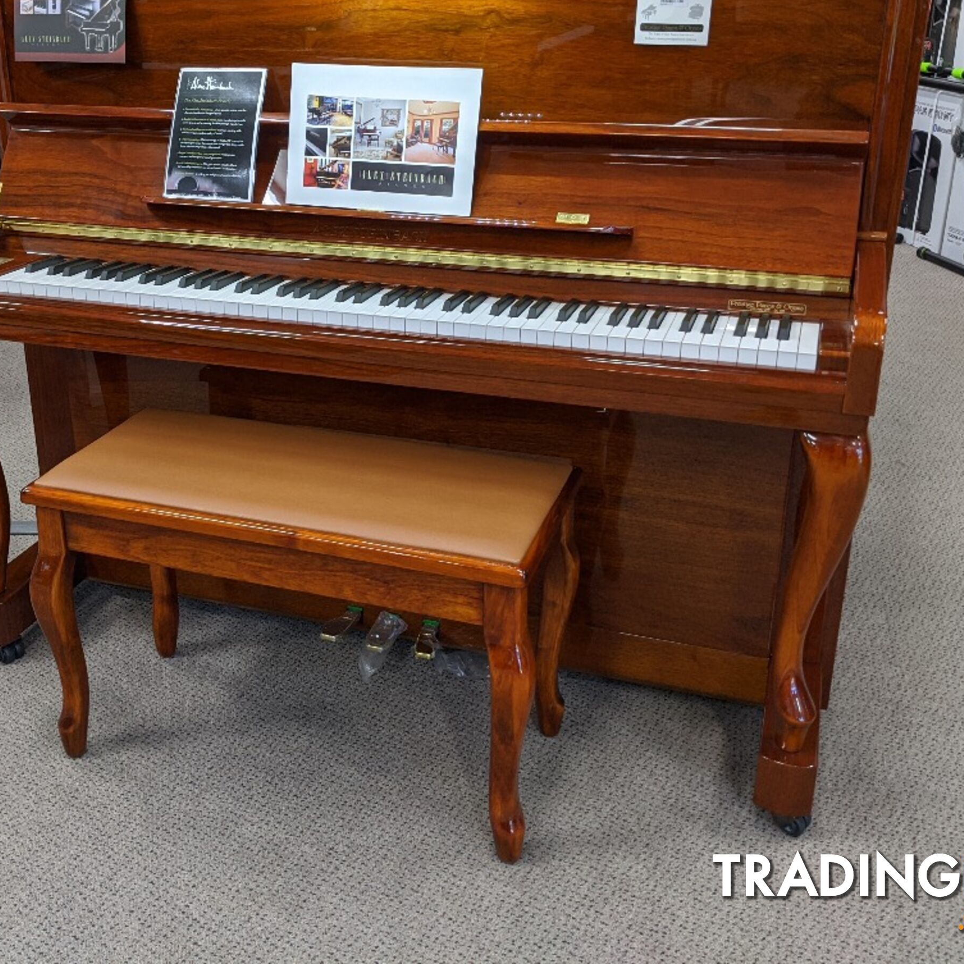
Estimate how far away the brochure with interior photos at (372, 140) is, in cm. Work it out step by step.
Edges: (287, 140), (476, 140)
Actual span ≈ 29.3 cm
Apparent span = 476 - 287 = 189 px
Focal length ≈ 1200 px
Depth = focal length · actual span / apparent span = 1200 · 29.3 / 189 = 186.0 cm
